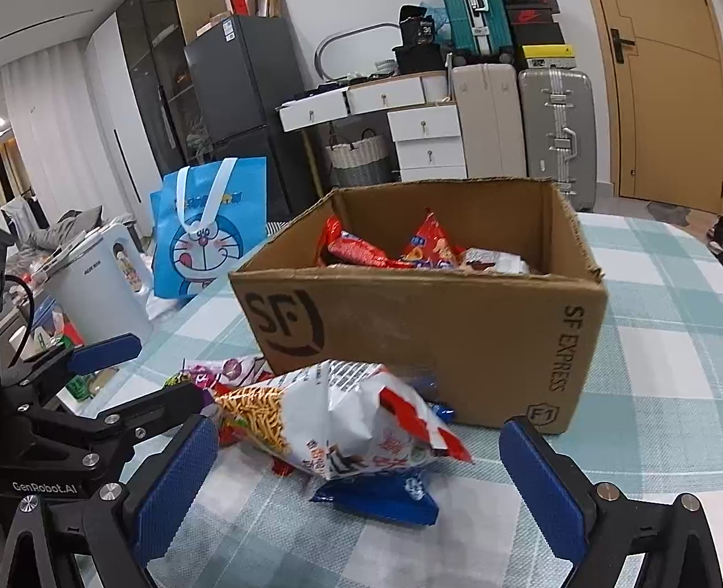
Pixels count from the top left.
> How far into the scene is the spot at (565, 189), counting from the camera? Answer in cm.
~145.8 cm.
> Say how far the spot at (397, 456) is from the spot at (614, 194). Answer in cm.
~249.8 cm.
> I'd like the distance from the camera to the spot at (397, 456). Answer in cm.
~11.5 cm.
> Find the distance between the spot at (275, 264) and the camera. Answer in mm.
~227 mm.
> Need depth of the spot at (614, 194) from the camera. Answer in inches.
~70.3 in.
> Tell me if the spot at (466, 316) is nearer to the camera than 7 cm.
Nope.
